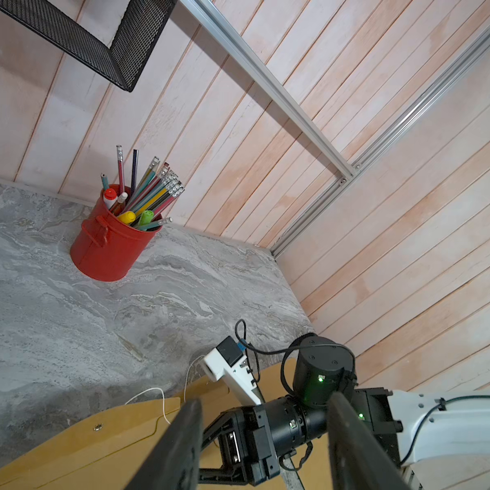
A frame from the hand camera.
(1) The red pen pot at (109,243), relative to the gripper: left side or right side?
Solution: Left.
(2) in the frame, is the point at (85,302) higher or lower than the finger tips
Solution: Higher.
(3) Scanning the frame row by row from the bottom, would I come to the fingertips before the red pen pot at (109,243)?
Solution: Yes.
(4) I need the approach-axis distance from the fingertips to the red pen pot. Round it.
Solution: Approximately 30 cm.
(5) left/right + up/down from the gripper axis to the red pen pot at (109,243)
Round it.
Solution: 22 cm to the left; 8 cm down.
